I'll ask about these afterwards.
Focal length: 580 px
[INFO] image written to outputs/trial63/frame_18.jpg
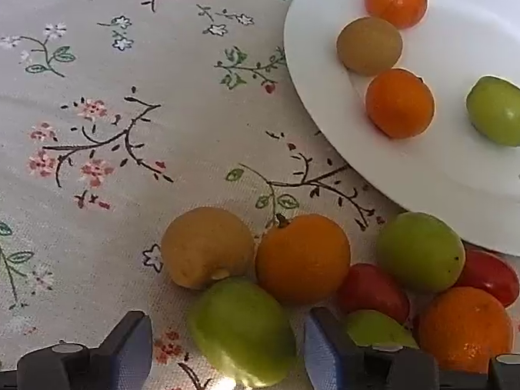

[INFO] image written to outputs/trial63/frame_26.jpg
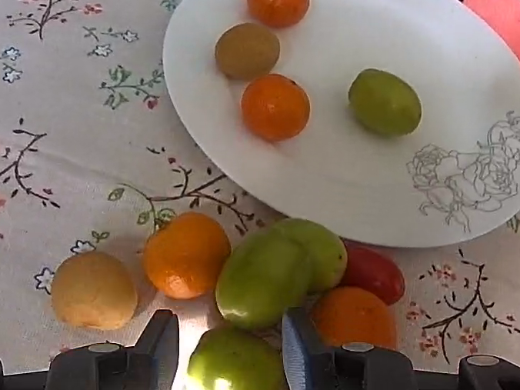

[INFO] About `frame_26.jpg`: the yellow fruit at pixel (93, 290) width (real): 3.2 cm
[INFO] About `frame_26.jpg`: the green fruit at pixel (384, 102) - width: 3.7 cm
